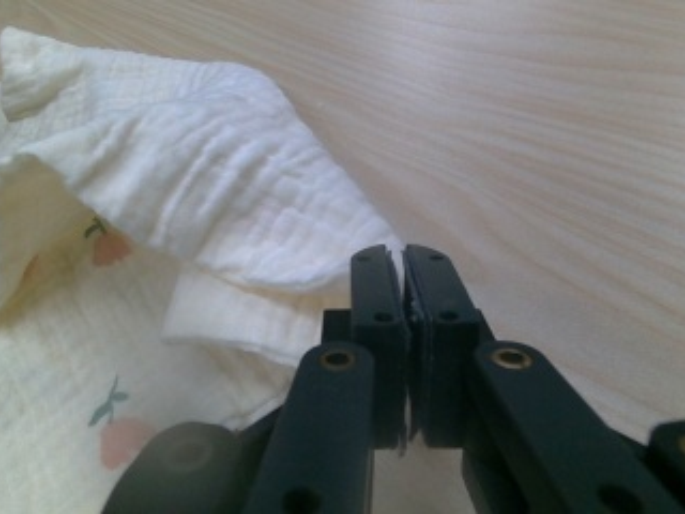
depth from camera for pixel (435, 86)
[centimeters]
Close to 20.3 cm.
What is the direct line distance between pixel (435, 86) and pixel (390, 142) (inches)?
About 1.5 in apart.
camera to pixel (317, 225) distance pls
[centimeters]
Depth: 15.1 cm.
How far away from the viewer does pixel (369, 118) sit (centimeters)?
20.0 cm, roughly.
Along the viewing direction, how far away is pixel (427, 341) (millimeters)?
Pixel (427, 341) sits about 77 mm away.
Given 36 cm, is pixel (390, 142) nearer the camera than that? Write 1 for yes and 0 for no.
1
